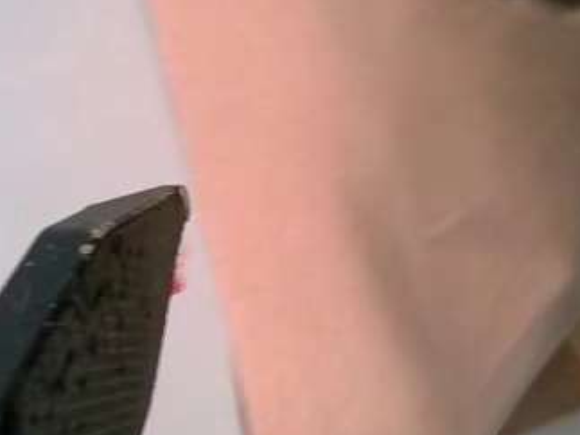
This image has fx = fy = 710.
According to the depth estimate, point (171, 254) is 9.7 centimetres from the camera.
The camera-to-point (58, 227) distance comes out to 7.7 centimetres.
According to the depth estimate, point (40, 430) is 6.5 centimetres from the camera.
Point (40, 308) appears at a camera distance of 6.7 centimetres.
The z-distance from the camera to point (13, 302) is 6.8 centimetres.
